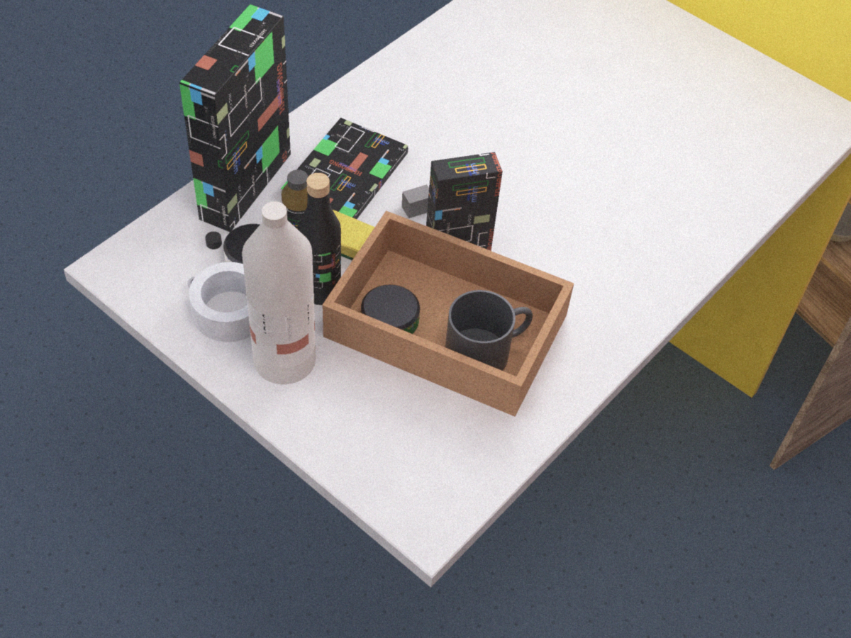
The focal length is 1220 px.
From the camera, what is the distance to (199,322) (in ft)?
5.66

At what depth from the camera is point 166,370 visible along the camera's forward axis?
8.985 ft

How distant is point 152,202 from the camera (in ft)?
9.98

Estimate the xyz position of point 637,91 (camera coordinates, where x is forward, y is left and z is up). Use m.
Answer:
(2.104, -0.367, 0.394)

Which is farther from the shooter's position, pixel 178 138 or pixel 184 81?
pixel 178 138

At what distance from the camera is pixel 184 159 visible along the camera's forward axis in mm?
3136

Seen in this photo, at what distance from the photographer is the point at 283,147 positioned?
1.93m

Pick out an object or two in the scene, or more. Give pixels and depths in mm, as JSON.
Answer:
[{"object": "block", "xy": [415, 200], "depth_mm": 1875}, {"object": "cap", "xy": [213, 240], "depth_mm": 1832}]

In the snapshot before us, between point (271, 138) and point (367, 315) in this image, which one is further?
point (271, 138)

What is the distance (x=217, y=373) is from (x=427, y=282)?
1.122ft

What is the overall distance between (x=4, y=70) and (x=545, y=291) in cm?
212.4

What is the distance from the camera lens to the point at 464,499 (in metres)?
1.60

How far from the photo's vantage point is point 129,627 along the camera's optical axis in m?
2.37

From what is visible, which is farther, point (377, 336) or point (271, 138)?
point (271, 138)

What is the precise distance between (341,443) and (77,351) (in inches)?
51.29

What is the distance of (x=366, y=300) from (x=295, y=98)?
1.67 m

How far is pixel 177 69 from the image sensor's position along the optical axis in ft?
10.96

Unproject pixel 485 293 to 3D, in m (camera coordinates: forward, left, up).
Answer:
(1.701, -0.084, 0.035)
